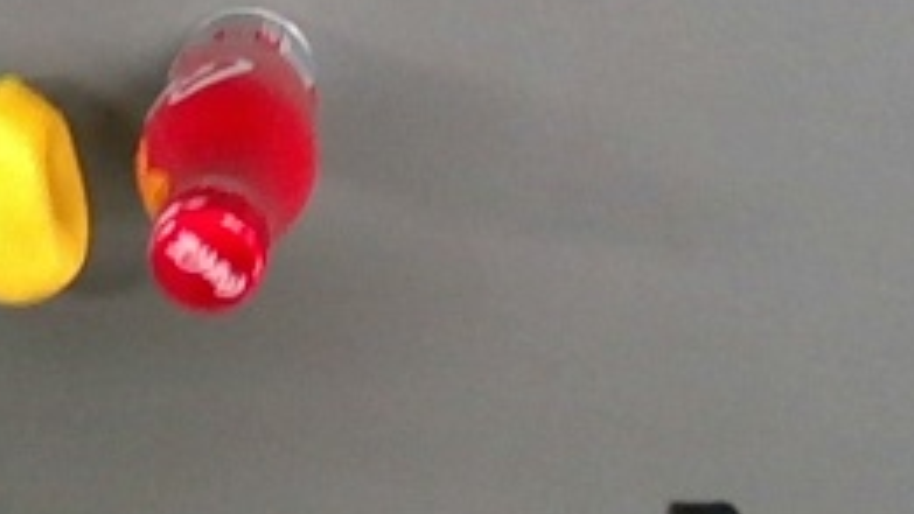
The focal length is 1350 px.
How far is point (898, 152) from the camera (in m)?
0.50
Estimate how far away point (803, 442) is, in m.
0.53
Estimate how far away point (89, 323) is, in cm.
50.6
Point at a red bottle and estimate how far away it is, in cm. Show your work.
Pixel: (225, 155)
Edge pixels: (138, 160), (316, 160)
Span in pixels = 316 - 138 = 178 px
Actual span ≈ 5.0 cm
Distance from the camera = focal length · actual span / span in pixels = 1350 · 5.0 / 178 = 37.9 cm
